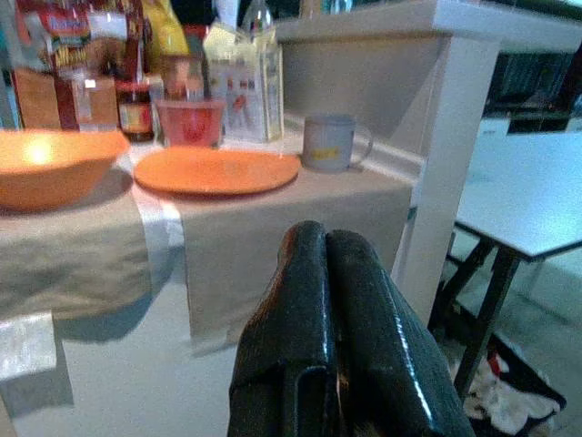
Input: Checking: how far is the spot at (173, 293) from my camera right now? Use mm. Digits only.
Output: 432
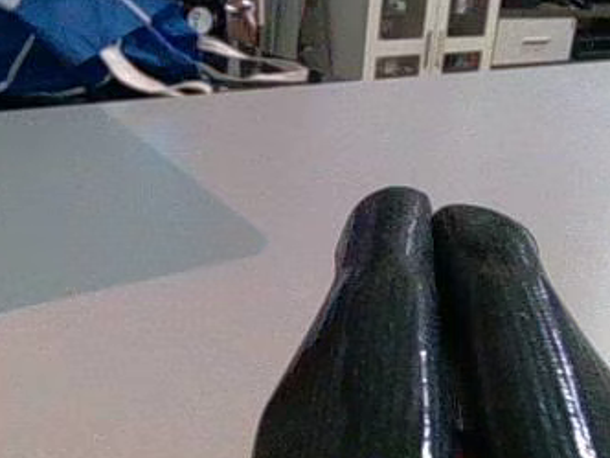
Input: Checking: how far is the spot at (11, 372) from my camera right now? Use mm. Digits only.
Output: 441
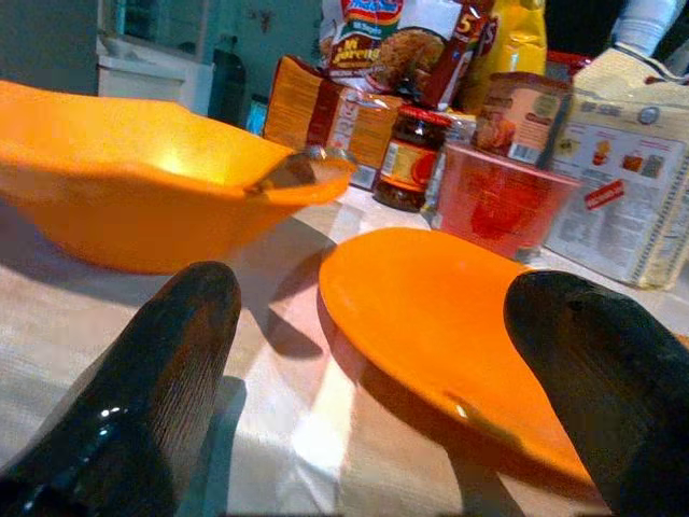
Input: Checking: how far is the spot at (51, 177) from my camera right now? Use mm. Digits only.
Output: 133
